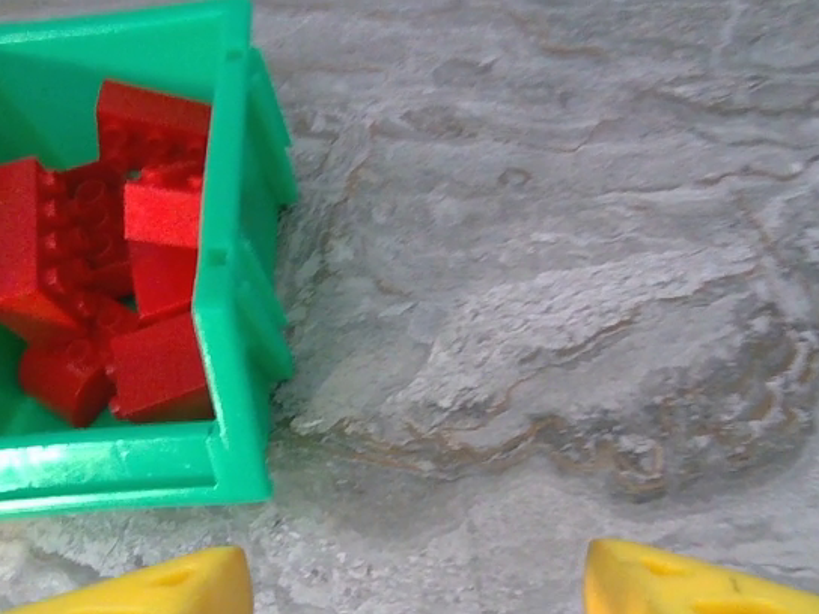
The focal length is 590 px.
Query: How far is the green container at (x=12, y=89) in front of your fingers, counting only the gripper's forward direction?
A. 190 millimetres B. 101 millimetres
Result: A
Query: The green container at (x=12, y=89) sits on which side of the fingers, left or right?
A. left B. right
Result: A
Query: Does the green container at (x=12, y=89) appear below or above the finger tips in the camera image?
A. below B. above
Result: B
